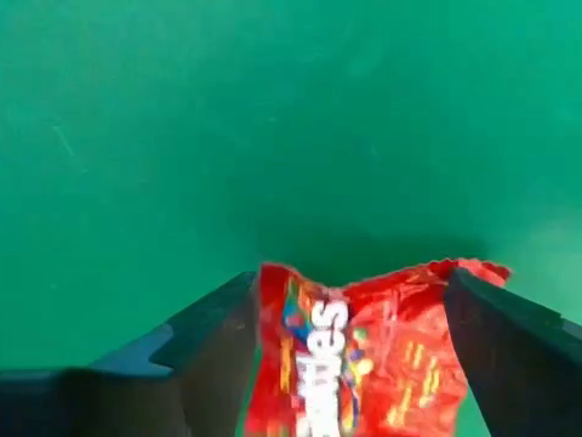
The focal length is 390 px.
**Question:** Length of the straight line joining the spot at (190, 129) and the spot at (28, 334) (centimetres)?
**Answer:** 9.7cm

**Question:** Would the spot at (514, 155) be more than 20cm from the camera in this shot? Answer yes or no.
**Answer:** No

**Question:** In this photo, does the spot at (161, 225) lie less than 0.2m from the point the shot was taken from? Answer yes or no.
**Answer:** Yes

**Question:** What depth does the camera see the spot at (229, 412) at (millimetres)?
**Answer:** 81mm

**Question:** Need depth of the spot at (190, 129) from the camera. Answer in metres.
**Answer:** 0.109m

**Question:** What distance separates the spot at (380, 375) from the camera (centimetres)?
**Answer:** 11.6cm

